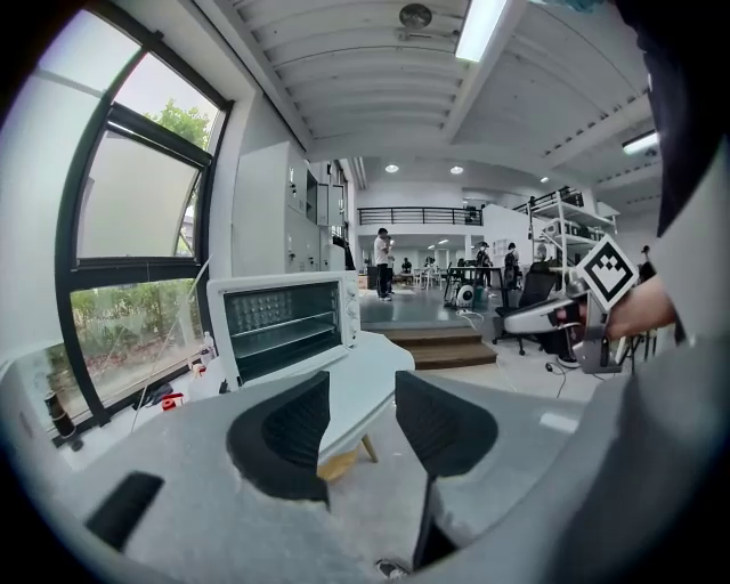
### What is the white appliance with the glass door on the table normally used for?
Baking or toasting food

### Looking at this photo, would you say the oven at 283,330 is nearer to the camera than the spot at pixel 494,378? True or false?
True

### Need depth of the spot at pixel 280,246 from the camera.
Approx. 91.8 centimetres

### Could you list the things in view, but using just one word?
Windows

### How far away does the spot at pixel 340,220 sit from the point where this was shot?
Approx. 152.0 centimetres

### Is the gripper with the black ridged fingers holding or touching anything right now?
No, its fingers are open and nothing is between them.

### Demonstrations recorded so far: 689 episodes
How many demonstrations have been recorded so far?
689 episodes

